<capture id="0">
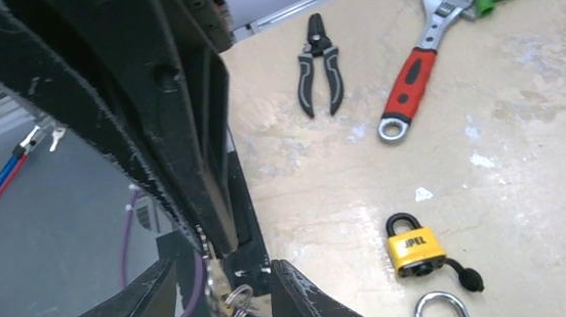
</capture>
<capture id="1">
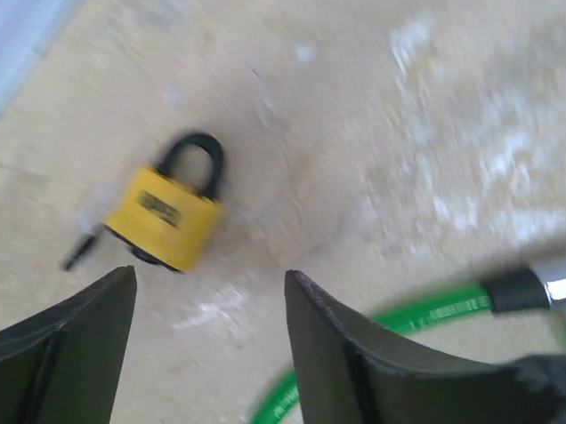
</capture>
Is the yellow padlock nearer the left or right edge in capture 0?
right
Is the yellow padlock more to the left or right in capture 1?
left
